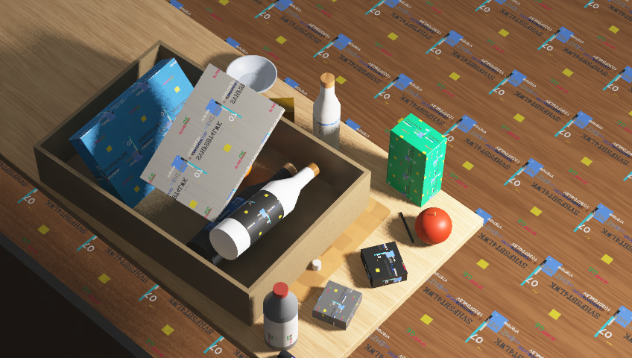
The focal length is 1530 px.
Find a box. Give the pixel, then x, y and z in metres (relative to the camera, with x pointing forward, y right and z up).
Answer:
(337, 305), at (3.126, 0.043, -0.258)

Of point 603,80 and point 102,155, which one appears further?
point 603,80

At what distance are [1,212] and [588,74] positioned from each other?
6.119 feet

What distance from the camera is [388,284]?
10.472 feet

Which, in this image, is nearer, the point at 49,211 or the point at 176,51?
the point at 176,51

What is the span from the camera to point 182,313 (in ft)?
13.963

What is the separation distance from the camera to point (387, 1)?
16.445 feet

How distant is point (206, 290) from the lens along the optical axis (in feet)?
10.331

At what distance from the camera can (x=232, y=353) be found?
13.712 feet

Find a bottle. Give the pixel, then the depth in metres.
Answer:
(259, 214), 3.127 metres

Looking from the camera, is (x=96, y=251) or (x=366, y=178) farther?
(x=96, y=251)

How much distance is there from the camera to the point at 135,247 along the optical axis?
324.2 cm

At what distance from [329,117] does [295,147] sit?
10.8 cm

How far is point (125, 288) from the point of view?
14.125 feet

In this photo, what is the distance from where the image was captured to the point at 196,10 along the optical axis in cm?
497.7

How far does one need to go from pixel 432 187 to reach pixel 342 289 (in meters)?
0.325

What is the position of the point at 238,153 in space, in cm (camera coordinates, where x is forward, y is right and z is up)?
(313.6, -15.8, 5.3)

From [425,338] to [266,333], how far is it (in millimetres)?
1227

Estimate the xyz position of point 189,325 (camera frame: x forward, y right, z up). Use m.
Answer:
(4.232, -0.350, -0.405)
